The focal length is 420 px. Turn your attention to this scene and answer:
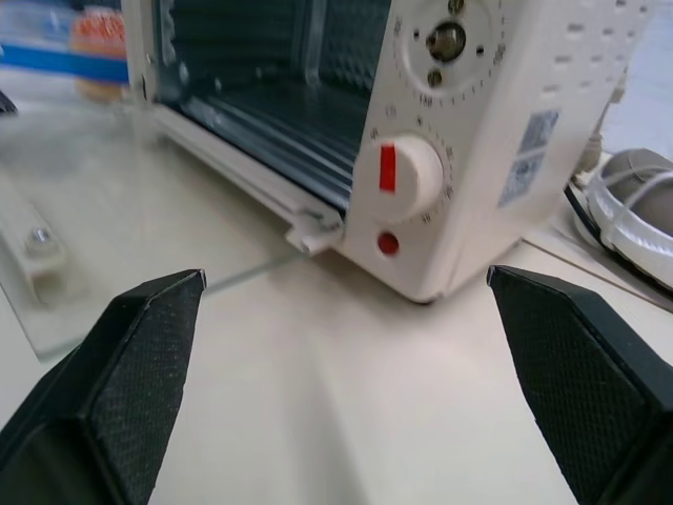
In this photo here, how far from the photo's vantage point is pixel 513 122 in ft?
0.59

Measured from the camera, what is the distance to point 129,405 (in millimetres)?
64

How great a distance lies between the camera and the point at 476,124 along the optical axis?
0.572 ft

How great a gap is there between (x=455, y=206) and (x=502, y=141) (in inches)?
1.35

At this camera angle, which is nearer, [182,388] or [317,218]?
[182,388]

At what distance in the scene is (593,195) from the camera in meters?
0.35

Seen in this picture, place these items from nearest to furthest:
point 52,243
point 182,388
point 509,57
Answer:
point 182,388 < point 509,57 < point 52,243

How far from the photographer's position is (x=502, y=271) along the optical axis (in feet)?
0.33

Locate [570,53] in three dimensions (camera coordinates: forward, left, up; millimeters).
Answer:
(184, -107, 89)

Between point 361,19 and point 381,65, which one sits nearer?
point 381,65

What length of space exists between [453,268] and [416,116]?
79 mm

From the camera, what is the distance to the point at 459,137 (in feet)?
0.59

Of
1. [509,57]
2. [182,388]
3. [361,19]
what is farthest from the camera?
[361,19]

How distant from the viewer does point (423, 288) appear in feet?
0.68

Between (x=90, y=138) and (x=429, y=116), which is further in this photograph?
(x=90, y=138)

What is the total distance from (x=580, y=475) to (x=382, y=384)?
14.0cm

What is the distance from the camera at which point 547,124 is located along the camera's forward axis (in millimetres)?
212

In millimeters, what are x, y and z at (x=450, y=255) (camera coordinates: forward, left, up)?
(203, -58, -2)

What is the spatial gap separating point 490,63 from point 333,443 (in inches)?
6.64

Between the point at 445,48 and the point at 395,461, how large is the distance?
0.565 ft

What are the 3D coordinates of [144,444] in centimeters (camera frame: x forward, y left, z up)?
(6.8, 3.1, -3.2)

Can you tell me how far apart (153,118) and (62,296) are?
17.8 centimetres

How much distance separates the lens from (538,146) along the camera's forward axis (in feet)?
0.72
